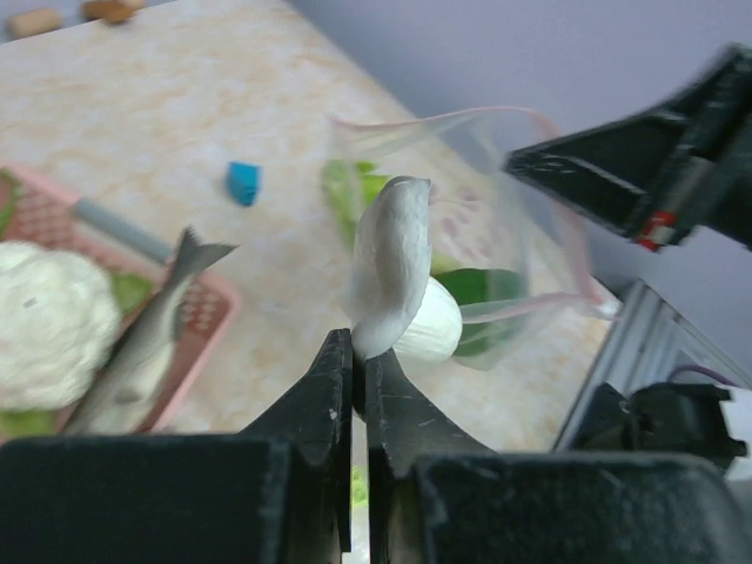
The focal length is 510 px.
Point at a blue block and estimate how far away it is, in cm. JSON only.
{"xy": [244, 173], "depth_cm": 51.6}
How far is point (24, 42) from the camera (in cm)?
53.3
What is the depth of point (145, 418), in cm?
35.3
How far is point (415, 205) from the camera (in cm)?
13.3
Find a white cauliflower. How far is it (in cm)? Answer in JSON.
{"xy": [22, 335], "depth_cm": 31.6}
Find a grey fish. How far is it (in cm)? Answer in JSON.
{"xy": [113, 410], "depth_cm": 33.7}
